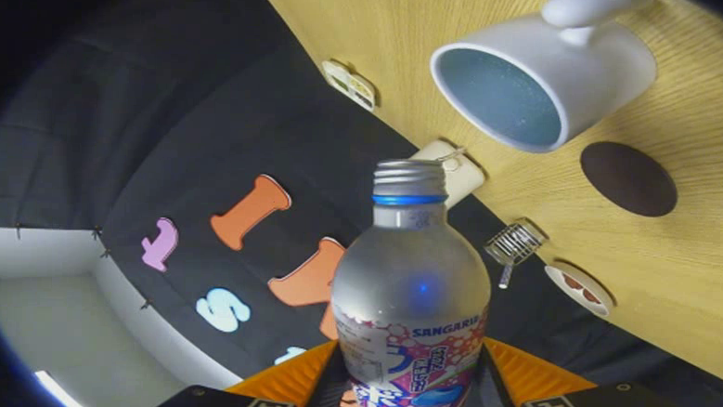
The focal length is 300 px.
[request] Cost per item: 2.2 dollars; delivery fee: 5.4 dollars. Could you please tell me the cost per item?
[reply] 2.2 dollars
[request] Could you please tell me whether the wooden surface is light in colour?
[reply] Yes, the wooden surface is light in colour.
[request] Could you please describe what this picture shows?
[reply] A gripper with orange parts is at a silver, labelled bottle, with a white mug, a dark brown oval item and other small items on a wooden surface, and colourful letter shapes on a dark backdrop.
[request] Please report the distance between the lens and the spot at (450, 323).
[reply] Approximately 9.4 centimeters.
